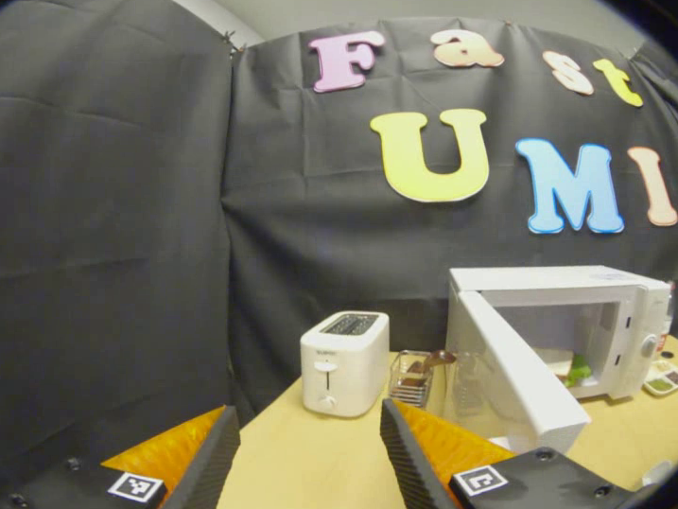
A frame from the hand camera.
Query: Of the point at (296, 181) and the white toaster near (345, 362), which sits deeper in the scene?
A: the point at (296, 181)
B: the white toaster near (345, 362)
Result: A
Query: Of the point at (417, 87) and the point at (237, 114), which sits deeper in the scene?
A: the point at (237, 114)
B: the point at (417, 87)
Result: A
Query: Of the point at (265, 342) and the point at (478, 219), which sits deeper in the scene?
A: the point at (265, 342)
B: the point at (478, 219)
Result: A
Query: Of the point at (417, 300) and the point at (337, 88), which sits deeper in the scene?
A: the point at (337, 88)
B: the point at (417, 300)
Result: A
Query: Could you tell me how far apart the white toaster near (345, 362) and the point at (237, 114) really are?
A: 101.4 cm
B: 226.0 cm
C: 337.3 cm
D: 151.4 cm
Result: A
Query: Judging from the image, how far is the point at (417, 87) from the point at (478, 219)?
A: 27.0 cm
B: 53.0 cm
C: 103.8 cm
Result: B
